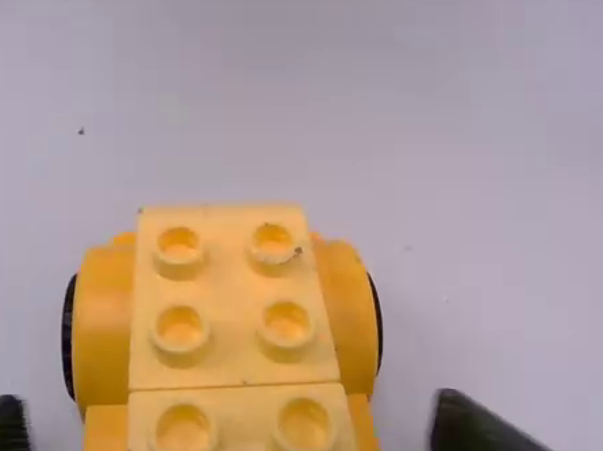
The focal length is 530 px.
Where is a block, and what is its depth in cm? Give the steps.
Position in the image: (229, 312)
Opposite edges: (134, 299), (321, 291)
Apparent span = sqrt((321 - 134)**2 + (299 - 291)**2) = 187 px
Real span ~ 3.0 cm
Distance from the camera = focal length * real span / apparent span = 530 * 3.0 / 187 = 8.5 cm
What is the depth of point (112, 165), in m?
0.166
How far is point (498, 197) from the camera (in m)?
0.162
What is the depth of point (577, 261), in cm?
14.6
